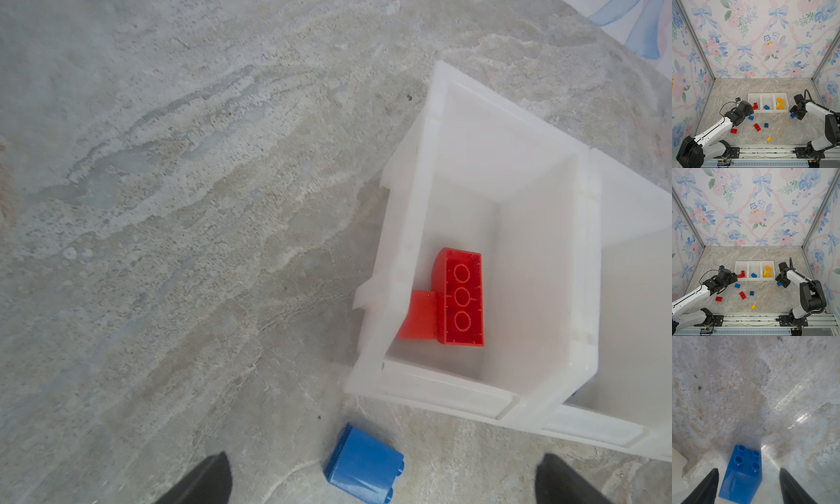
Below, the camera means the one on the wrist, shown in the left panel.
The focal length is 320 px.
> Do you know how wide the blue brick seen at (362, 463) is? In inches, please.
1.6 in
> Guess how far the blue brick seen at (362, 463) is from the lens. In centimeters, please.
18.8 cm
